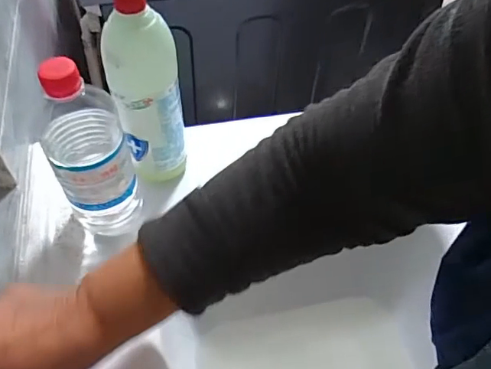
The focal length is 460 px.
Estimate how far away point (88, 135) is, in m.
0.377
